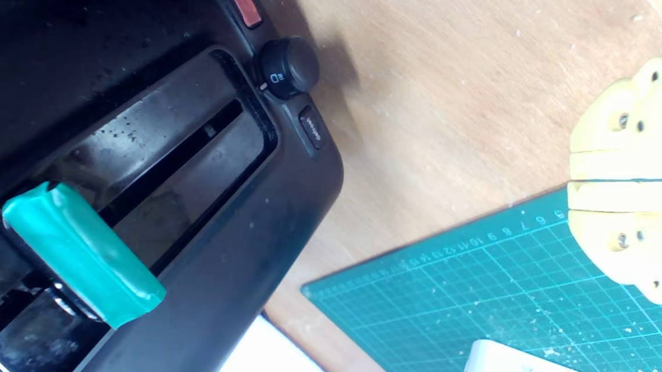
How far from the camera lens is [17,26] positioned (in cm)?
16.6

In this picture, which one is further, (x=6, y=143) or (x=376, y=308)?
(x=376, y=308)

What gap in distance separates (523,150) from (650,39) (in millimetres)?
96

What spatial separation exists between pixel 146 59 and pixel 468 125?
209mm

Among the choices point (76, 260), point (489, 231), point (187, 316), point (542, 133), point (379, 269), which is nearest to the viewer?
point (76, 260)

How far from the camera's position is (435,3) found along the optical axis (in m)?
0.265

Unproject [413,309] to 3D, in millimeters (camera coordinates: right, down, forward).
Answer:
(89, 134, 462)

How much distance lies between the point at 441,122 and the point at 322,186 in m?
0.099

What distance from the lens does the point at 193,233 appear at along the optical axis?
0.218 meters

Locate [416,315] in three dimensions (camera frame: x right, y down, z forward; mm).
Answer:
(93, 141, 465)

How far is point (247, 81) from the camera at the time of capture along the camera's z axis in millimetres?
254

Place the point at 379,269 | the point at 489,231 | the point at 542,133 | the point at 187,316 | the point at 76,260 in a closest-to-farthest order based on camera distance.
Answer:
the point at 76,260
the point at 187,316
the point at 542,133
the point at 489,231
the point at 379,269

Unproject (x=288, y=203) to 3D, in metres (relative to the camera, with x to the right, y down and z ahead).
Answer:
(-0.028, 0.011, 0.277)

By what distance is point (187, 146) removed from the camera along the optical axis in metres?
0.222

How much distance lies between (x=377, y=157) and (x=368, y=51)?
91mm

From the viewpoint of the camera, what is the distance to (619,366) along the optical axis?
0.370 m

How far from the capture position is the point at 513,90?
0.274 meters

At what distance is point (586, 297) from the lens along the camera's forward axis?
13.46 inches

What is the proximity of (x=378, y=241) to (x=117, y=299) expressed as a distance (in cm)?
29.1

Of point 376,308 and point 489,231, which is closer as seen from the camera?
point 489,231

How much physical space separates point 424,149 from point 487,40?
0.095 metres

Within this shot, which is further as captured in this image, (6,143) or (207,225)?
(207,225)

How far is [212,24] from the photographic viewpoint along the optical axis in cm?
24.3
